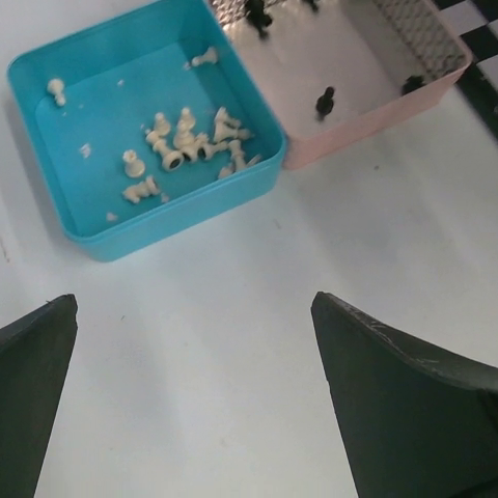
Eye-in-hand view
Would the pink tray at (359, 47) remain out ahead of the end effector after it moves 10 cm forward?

Yes.

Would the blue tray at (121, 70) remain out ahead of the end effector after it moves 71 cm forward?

No.

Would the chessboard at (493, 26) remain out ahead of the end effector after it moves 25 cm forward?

Yes.

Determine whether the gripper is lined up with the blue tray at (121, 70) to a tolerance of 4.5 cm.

No.

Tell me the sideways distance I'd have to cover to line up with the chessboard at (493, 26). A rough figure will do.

Right 11 in.

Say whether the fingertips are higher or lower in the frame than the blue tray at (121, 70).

Lower.

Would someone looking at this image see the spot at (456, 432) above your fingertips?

No.

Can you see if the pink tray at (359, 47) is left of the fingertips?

No.

